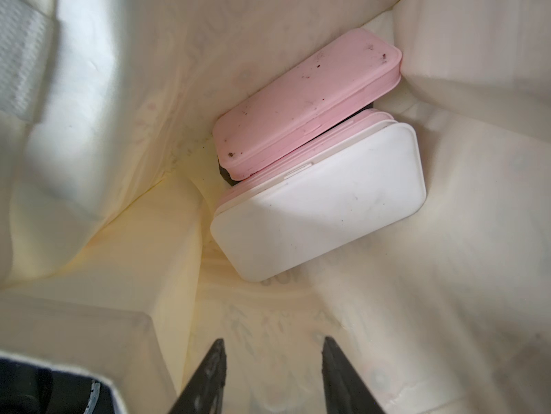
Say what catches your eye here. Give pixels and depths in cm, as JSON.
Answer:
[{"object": "pink pencil case", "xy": [305, 107], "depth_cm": 22.9}, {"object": "white pencil case", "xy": [316, 208], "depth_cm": 22.1}]

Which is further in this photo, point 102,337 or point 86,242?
point 86,242

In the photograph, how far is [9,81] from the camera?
3.36 inches

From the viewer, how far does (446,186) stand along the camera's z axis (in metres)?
0.213

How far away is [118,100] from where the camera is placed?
0.109 m

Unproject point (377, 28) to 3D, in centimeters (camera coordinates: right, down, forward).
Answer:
(10.6, -17.3, 25.1)

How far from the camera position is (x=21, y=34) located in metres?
0.084

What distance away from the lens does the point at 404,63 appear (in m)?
0.217

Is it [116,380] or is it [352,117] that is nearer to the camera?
[116,380]

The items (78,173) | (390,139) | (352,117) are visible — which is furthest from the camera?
(352,117)

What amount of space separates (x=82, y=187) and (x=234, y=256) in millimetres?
147

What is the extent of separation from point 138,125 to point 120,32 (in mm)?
44

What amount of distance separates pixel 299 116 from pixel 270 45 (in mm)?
69

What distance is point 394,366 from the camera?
7.34 inches

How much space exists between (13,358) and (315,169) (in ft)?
0.644

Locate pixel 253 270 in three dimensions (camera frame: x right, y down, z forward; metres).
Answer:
(-0.024, 0.064, 0.245)

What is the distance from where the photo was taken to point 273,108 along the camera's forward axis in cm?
24.5

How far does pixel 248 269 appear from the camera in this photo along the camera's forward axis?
0.244 metres
